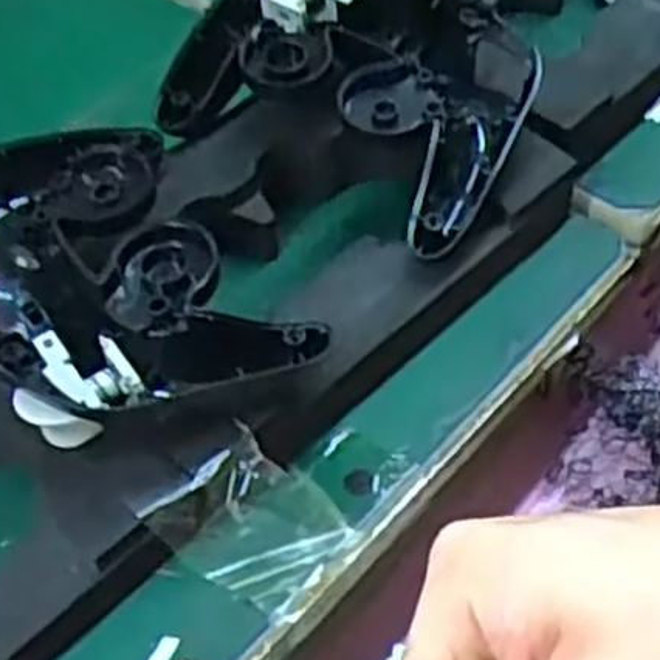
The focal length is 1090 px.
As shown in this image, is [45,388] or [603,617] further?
[45,388]

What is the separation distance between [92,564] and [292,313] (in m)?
0.14

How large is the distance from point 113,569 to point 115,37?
0.32 meters

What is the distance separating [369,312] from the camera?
1.338ft

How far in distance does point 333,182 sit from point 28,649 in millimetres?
234

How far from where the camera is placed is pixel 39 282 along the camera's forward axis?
387mm

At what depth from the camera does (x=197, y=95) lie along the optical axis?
443 millimetres

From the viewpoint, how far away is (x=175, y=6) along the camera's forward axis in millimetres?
563

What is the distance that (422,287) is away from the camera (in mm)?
409

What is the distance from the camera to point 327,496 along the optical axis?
37.8 cm

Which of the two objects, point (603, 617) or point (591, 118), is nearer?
point (603, 617)

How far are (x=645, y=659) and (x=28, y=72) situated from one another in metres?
0.44

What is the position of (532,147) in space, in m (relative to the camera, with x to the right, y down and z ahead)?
(0.079, -0.071, 0.426)

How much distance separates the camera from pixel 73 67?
0.56 metres

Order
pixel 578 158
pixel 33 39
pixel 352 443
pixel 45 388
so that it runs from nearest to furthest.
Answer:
1. pixel 45 388
2. pixel 352 443
3. pixel 578 158
4. pixel 33 39

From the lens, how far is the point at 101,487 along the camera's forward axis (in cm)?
35.2

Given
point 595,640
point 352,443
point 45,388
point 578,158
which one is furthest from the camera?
point 578,158

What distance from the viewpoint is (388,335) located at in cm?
39.1

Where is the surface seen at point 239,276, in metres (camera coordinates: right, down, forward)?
(-0.037, -0.022, 0.450)

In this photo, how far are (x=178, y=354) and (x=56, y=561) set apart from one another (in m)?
0.07

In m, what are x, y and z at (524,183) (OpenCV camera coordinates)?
(0.075, -0.056, 0.419)

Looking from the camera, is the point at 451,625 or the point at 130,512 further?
the point at 130,512

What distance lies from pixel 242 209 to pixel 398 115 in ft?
0.24
